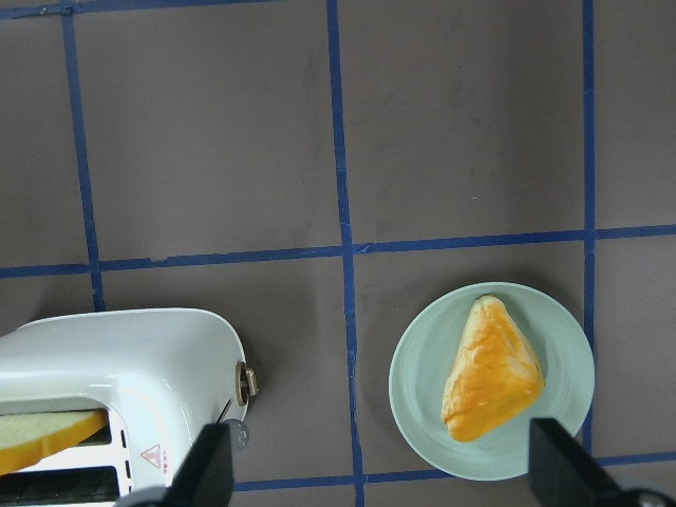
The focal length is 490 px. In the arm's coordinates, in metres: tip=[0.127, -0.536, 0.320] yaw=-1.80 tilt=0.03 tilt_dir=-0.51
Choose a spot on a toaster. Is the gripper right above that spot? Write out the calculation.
Toaster: pixel (165, 370)
Where the gripper would land: (351, 290)
Error right in the image ~ -0.134 m
Error up in the image ~ -0.033 m
Image right, in the arm's axes = (cos(yaw), sin(yaw)) = (cos(-1.80), sin(-1.80)) = (-0.227, -0.974)
Image up, in the arm's axes = (-sin(yaw), cos(yaw)) = (0.974, -0.227)
Move = error right * image right + error up * image up = -0.134 * (-0.227, -0.974) + (-0.033) * (0.974, -0.227) = (-0.002, 0.138) m
Goal = tip + move = (0.127, -0.536) + (-0.002, 0.138) = (0.125, -0.398) m
Distance to move = sqrt((-0.002)**2 + 0.138**2) = 0.138 m
Lined up (within 0.02 m)? 0.138 >= 0.02, so no
